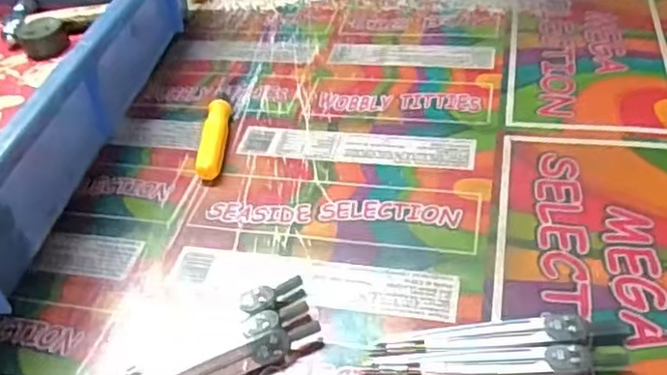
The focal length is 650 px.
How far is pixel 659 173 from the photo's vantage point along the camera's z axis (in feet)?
1.22

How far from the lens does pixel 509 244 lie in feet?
1.14

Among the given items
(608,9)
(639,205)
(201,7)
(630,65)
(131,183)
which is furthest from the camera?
(201,7)

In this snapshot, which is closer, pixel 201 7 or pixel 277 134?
pixel 277 134

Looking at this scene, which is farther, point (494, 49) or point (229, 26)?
point (229, 26)

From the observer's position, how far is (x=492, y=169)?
391 millimetres

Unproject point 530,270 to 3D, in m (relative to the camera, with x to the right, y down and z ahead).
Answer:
(0.101, 0.042, 0.333)

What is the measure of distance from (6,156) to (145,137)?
0.443 feet

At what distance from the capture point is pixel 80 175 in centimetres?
41.2

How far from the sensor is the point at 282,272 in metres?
0.34

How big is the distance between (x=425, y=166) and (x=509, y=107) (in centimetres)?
8.2

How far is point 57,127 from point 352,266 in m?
0.18

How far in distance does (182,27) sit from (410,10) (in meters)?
0.19

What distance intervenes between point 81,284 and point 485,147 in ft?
0.82

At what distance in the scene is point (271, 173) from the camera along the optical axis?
412mm

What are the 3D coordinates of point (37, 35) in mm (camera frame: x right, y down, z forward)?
(-244, -126, 537)

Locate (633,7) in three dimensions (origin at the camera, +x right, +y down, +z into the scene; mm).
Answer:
(240, -144, 520)

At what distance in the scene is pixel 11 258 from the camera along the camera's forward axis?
0.34 metres

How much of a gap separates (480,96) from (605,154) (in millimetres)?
96

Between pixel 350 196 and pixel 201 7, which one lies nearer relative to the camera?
pixel 350 196

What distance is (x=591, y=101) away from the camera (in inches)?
16.97

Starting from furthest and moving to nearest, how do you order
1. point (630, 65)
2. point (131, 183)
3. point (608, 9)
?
point (608, 9), point (630, 65), point (131, 183)

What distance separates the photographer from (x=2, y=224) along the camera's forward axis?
1.075 ft
